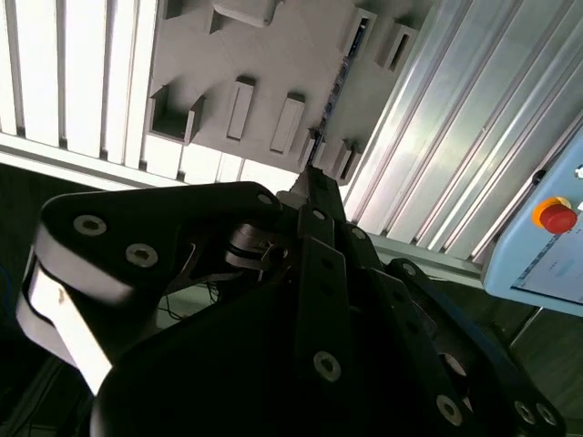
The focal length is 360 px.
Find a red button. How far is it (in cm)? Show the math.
Position in the image: (557, 218)
Edges: (549, 231), (566, 206)
Size in pixels = sqrt((566 - 549)^2 + (231 - 206)^2) = 30 px
Actual size: about 2.8 cm
Distance = focal length * actual size / size in pixels = 360 * 2.8 / 30 = 33.6 cm
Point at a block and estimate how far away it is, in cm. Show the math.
Position in the image: (292, 109)
Edges: (278, 153), (297, 95)
Size in pixels = sqrt((297 - 278)^2 + (153 - 95)^2) = 61 px
Actual size: about 5.7 cm
Distance = focal length * actual size / size in pixels = 360 * 5.7 / 61 = 33.6 cm
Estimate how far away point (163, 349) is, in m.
0.063
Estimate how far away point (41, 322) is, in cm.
8.5
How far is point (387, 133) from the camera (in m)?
0.356
